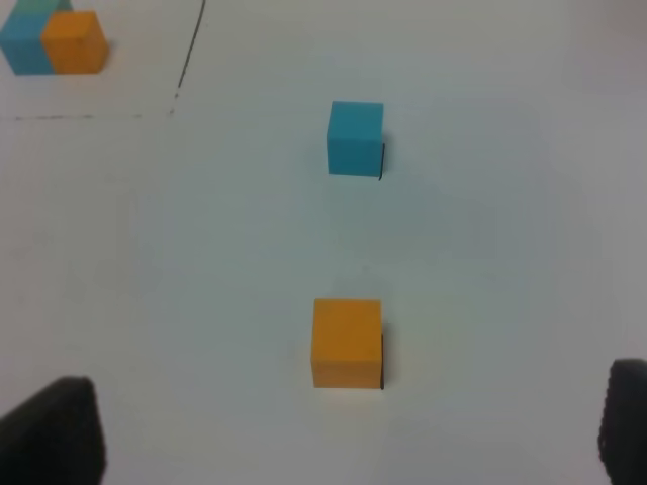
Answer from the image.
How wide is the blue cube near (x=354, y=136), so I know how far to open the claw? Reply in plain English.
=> The physical width of the blue cube near (x=354, y=136) comes out to 4.2 centimeters.
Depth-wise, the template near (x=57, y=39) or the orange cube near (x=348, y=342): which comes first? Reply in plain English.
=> Of the template near (x=57, y=39) and the orange cube near (x=348, y=342), nearest the camera position is the orange cube.
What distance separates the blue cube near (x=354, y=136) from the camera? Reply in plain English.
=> The blue cube near (x=354, y=136) is at a depth of 46.4 centimeters.
